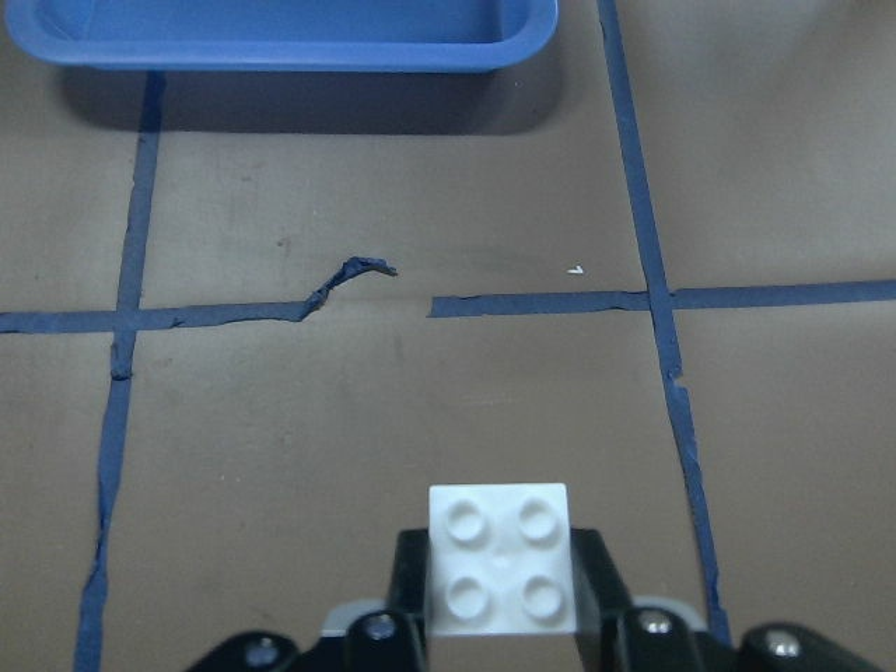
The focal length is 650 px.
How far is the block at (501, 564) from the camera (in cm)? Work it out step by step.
True span ≈ 3.1 cm
Opposite edges: (501, 485), (501, 633)
Span in the image = 633 - 485 = 148 px
Distance = focal length * true span / span in the image = 650 * 3.1 / 148 = 13.6 cm
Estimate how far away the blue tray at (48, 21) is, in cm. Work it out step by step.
True span ≈ 25.1 cm
Opposite edges: (11, 35), (550, 35)
Span in the image = 550 - 11 = 539 px
Distance = focal length * true span / span in the image = 650 * 25.1 / 539 = 30.3 cm
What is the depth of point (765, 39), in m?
0.354
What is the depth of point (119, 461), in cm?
26.9
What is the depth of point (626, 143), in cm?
32.8
